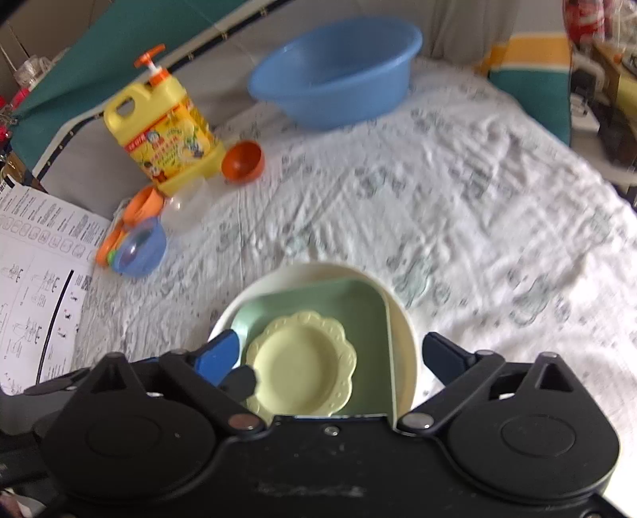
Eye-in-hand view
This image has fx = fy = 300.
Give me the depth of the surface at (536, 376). 6.5cm
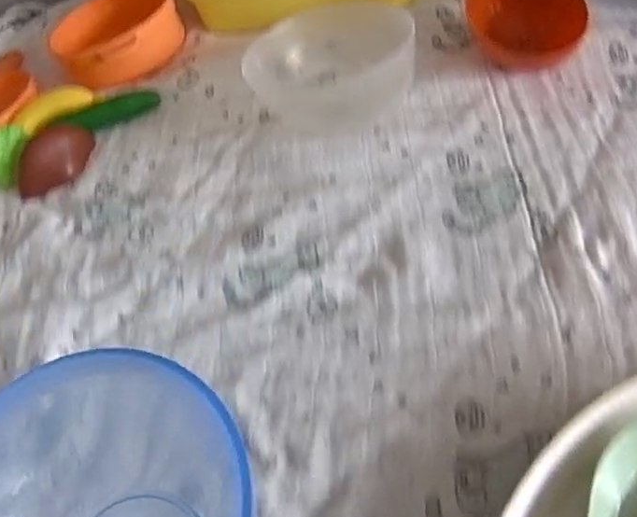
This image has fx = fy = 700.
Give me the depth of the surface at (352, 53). 38.4cm
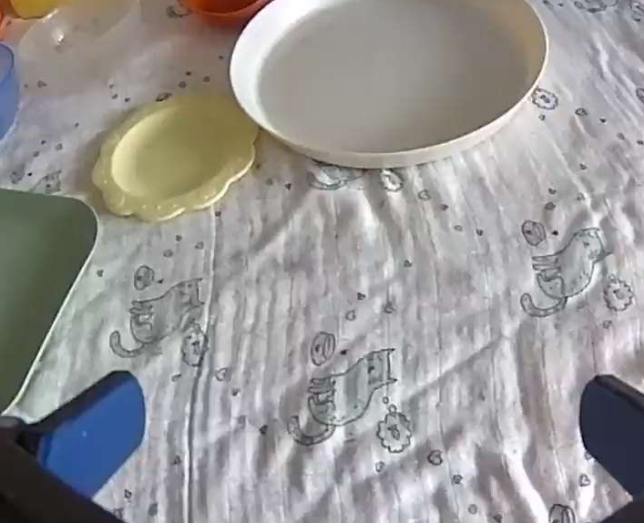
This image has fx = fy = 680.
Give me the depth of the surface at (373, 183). 34.9cm
